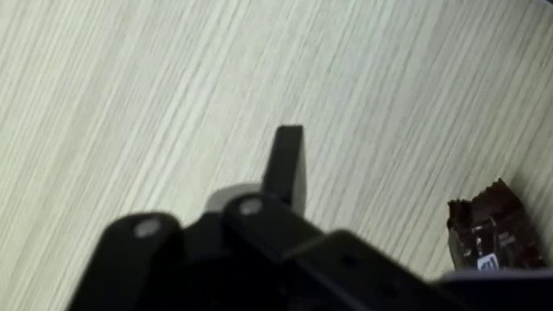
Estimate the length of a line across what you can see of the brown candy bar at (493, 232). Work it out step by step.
Physical size ≈ 3.3 cm
Opposite edges: (449, 248), (531, 220)
Size in the image = √((531 − 449)² + (248 − 220)²) = 87 px
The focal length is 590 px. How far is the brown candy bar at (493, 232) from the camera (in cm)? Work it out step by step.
Depth = focal length × physical size / size in the image = 590 × 3.3 / 87 = 22.4 cm
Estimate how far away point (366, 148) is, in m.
0.254
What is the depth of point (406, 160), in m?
0.247
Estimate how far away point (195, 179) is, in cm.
28.1
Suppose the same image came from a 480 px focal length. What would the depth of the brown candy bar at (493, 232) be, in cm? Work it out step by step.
Depth = focal length × physical size / size in the image = 480 × 3.3 / 87 = 18.2 cm
